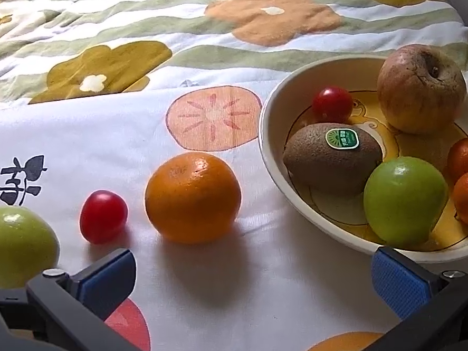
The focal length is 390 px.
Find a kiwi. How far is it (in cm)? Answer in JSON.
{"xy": [331, 157], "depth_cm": 23.9}
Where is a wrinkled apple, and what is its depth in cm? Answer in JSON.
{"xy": [421, 88], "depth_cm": 25.7}
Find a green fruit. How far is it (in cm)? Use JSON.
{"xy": [15, 247], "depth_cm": 19.1}
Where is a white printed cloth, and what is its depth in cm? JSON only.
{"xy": [49, 141], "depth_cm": 30.6}
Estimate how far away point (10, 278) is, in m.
0.191
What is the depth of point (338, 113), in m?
0.294
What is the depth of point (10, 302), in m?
0.085
